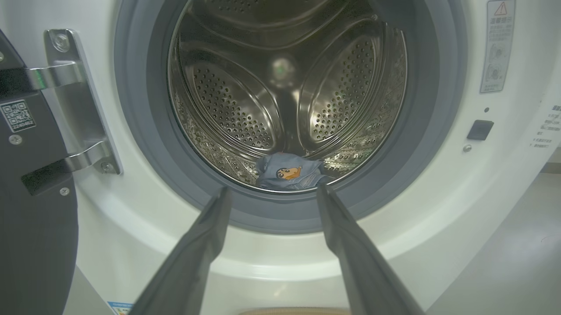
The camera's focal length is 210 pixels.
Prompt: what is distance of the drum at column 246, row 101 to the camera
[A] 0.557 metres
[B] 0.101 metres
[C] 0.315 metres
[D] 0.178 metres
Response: A

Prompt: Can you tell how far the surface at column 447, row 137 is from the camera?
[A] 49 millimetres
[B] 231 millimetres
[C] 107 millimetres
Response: B

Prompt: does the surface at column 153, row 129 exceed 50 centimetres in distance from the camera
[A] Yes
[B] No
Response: B

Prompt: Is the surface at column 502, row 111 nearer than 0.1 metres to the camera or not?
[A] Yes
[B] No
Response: B

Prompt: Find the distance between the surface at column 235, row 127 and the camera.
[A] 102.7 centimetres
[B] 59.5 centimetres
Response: B

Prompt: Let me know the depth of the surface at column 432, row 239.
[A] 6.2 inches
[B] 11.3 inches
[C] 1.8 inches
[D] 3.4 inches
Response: B

